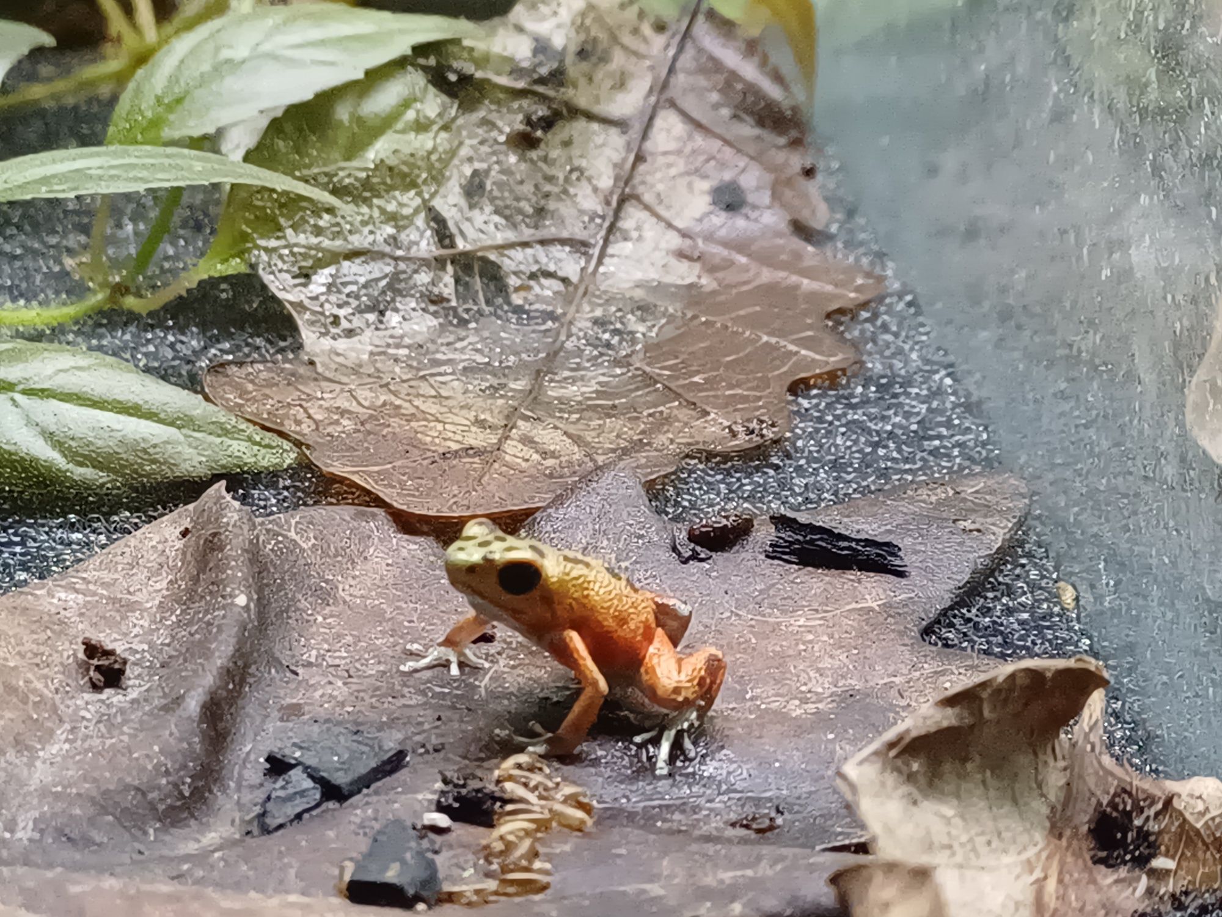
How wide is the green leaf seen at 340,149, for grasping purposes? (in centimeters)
1.3 centimeters.
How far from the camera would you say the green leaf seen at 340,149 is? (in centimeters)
13.8 centimeters.
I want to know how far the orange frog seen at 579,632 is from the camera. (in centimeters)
9.2 centimeters.
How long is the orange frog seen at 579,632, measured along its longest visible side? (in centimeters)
1.8 centimeters.
